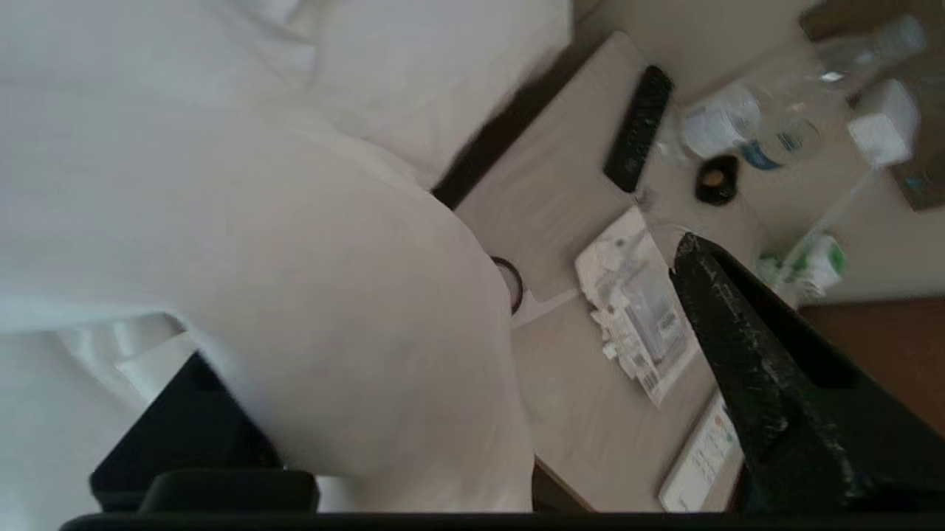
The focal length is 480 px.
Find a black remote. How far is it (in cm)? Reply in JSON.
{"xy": [638, 129], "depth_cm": 53.6}
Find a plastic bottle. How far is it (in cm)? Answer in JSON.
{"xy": [745, 119], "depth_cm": 49.5}
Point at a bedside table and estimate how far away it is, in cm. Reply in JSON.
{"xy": [560, 185], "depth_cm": 48.3}
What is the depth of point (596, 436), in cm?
45.2
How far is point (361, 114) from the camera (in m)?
0.313
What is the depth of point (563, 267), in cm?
46.5
